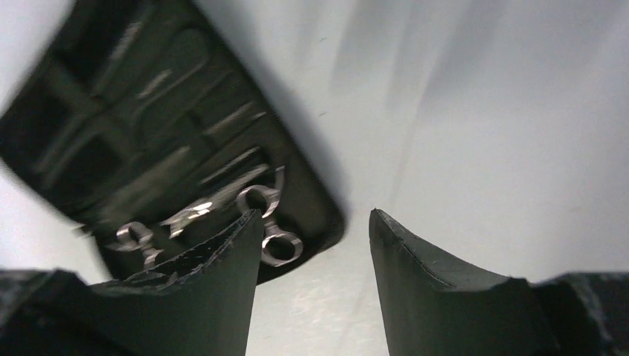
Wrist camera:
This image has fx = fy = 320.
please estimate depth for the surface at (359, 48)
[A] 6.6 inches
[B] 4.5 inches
A
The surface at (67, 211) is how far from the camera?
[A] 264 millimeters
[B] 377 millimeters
A
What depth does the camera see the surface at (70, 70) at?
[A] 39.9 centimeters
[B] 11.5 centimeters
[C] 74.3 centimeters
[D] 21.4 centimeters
D
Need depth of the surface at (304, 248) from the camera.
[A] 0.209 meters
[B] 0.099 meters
A
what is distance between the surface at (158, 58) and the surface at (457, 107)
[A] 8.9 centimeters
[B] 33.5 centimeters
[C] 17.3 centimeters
C
